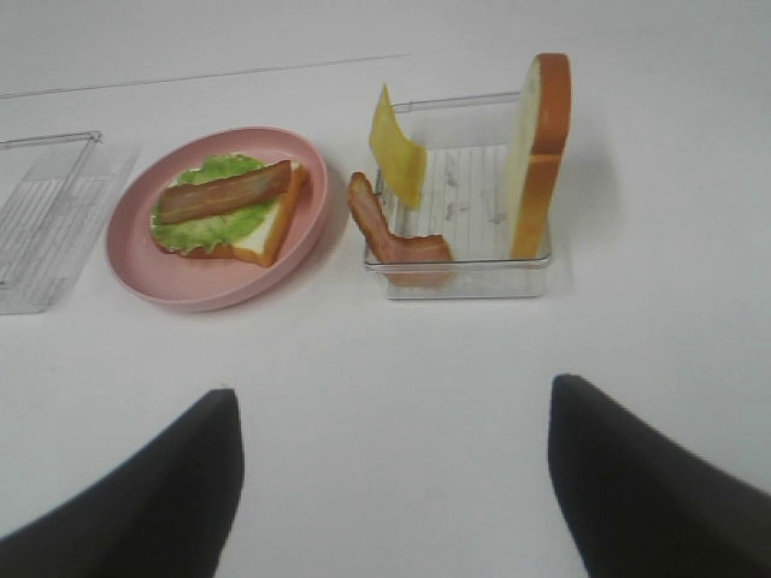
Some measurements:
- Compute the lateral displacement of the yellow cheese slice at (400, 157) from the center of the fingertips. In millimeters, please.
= 21 right
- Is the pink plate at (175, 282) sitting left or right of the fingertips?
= left
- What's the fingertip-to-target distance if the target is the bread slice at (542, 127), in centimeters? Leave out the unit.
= 29.4
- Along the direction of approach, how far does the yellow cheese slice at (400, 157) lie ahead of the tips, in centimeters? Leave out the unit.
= 42.0
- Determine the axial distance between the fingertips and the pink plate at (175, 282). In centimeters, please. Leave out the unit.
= 37.7
